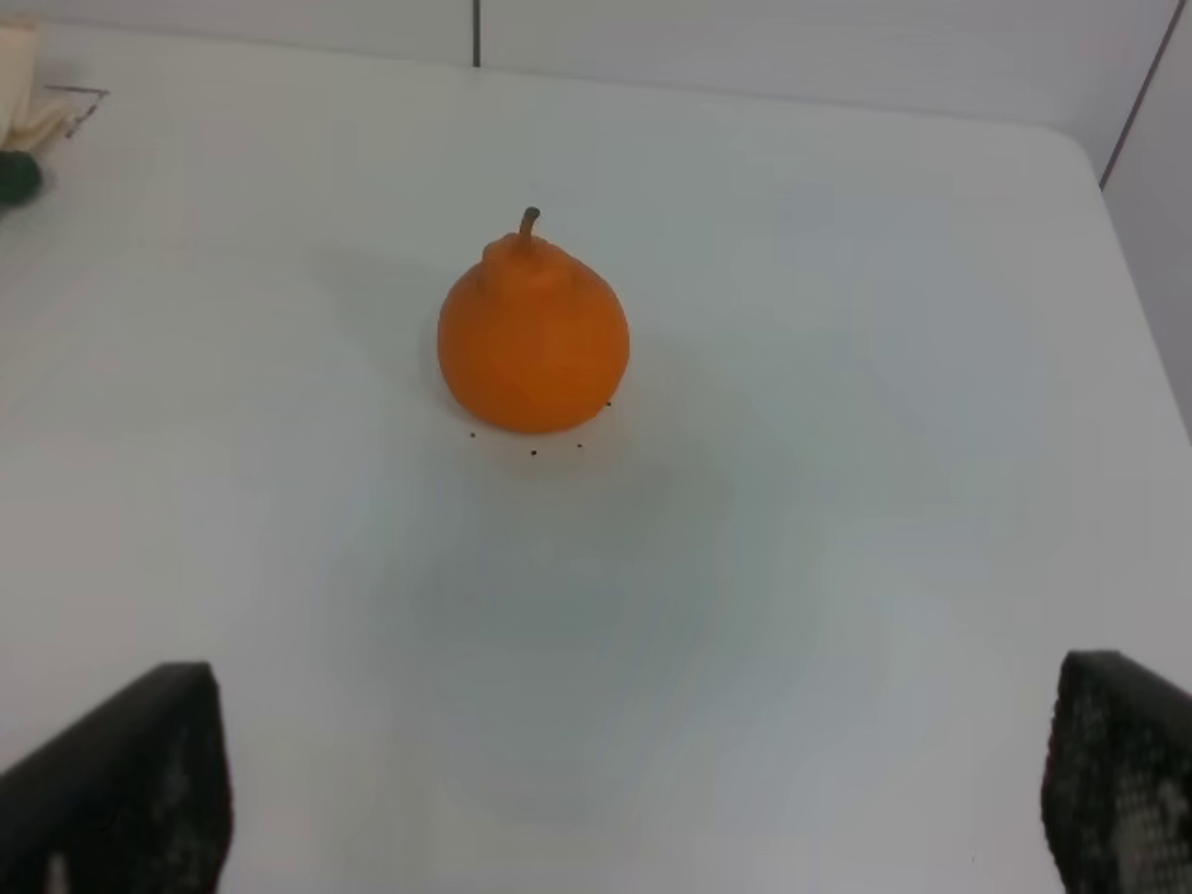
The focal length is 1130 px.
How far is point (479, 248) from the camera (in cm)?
58.6
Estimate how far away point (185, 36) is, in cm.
70.7
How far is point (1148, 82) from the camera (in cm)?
68.4
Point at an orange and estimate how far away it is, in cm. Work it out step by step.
Pixel: (535, 341)
Edges: (465, 272), (598, 412)
Apparent span = √((598 − 465)² + (412 − 272)²) = 193 px
True span ≈ 8.2 cm
Distance = focal length × true span / apparent span = 1130 × 8.2 / 193 = 48.0 cm
